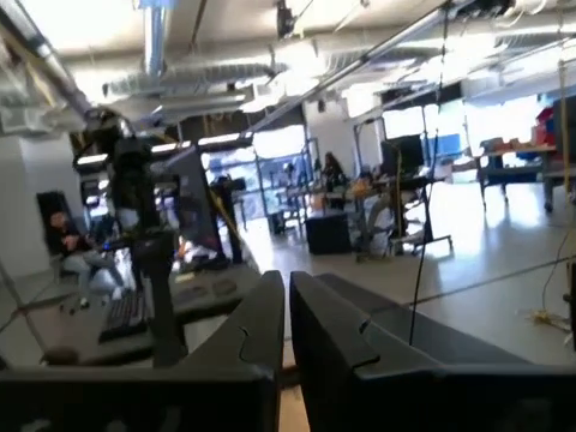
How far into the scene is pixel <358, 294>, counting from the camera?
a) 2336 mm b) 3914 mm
b
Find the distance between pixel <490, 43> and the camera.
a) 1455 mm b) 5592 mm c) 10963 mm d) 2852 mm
b
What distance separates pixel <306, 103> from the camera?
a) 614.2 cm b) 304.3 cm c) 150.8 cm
a
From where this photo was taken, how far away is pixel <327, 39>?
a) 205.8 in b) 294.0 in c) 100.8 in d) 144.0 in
a
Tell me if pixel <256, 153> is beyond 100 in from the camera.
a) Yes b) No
a
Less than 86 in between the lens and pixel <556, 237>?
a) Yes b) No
b
